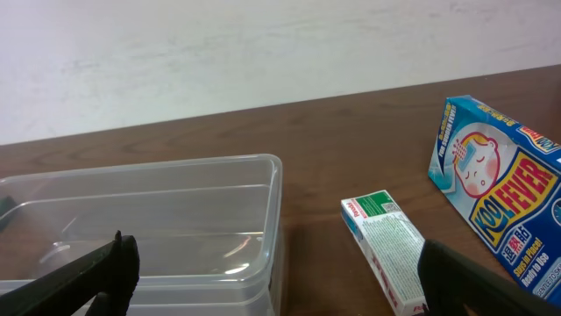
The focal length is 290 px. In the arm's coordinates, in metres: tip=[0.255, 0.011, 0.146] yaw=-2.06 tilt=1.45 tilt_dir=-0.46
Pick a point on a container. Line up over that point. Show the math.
Container: pixel (195, 206)
Where the gripper would land: below the image
Gap right in the image ≈ -0.111 m
Gap up in the image ≈ 0.165 m
Image right, in the arm's axes = (cos(yaw), sin(yaw)) = (cos(-2.06), sin(-2.06)) = (-0.470, -0.883)
Image up, in the arm's axes = (-sin(yaw), cos(yaw)) = (0.883, -0.470)
Move = gap right × image right + gap up × image up = -0.111 × (-0.470, -0.883) + 0.165 × (0.883, -0.470) = (0.198, 0.020) m
Goal = tip + move = (0.255, 0.011) + (0.198, 0.020) = (0.453, 0.031) m
Length of the move = √(0.198² + 0.020²) = 0.199 m
Lined up to begin with (within 0.02 m)? 0.199 ≥ 0.02, so no
